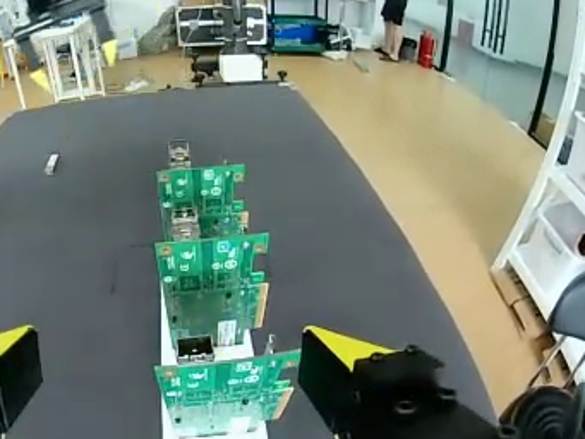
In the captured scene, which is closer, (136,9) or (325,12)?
(136,9)

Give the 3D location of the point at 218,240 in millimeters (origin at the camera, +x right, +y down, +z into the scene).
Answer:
(-41, 12, 197)

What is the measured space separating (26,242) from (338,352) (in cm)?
42.4

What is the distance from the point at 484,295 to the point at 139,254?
143.7cm

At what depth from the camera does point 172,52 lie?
3.255 metres

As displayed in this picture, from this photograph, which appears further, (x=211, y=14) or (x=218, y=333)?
(x=211, y=14)

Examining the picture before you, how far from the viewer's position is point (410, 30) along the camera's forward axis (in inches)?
161.30

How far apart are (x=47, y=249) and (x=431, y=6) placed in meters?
4.763

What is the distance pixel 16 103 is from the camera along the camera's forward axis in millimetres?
2367

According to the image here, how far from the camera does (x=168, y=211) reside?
10.40 inches

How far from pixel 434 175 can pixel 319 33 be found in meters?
2.437

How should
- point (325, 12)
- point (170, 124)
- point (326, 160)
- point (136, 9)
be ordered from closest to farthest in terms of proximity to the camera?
point (326, 160) → point (170, 124) → point (136, 9) → point (325, 12)

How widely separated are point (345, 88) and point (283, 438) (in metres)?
3.024

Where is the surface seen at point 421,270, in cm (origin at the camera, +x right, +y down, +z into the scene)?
(15.2, 5.7, 40.0)

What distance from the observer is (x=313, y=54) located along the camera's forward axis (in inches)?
145.81

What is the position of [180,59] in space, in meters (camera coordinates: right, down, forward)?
(-0.982, -1.526, 3.068)

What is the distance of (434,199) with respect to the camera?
1825 mm

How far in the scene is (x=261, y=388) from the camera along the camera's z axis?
0.166 metres

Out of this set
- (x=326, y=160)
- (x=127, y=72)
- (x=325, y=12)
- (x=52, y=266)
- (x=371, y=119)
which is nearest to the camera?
(x=52, y=266)

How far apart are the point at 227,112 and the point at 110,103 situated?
26.2cm

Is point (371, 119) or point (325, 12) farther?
point (325, 12)

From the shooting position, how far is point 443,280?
1407 mm

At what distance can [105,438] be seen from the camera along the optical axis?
0.702ft
